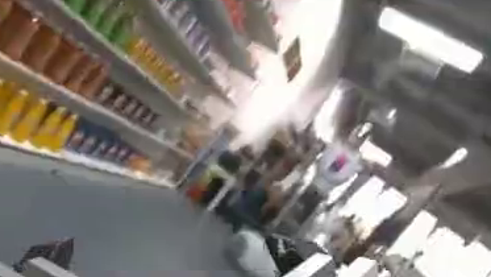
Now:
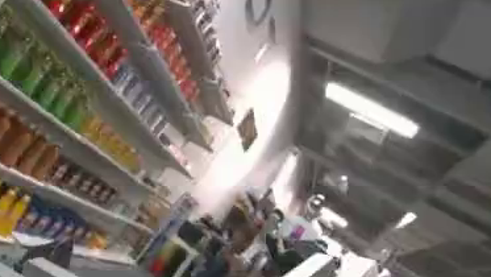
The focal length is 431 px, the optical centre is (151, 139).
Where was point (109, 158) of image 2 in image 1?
[153, 82]
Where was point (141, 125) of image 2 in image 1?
[186, 48]
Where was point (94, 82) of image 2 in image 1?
[140, 0]
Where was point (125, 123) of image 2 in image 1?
[170, 45]
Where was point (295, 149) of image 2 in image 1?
[341, 82]
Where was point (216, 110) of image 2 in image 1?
[262, 35]
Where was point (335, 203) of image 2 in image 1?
[379, 138]
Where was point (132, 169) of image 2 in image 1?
[175, 94]
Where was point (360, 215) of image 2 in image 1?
[405, 151]
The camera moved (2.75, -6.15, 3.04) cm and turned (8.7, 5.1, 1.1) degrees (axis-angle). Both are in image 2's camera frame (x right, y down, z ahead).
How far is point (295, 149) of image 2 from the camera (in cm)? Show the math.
In image 1: (341, 82)
Lens distortion: small
With the camera's turn undone = (341, 82) rotated by (-8.7, -5.1, -1.1) degrees = (295, 146)
Parallax in y = 146 - 149 = -3 px, too small to triangulate
Depth by eye ≈ 631.1 cm
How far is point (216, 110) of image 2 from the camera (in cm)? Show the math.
In image 1: (262, 35)
Lens distortion: small
With the camera's turn undone = (262, 35) rotated by (-8.7, -5.1, -1.1) degrees = (218, 102)
Parallax in y = 102 - 110 = -8 px, too small to triangulate
Depth by eye ≈ 325.1 cm
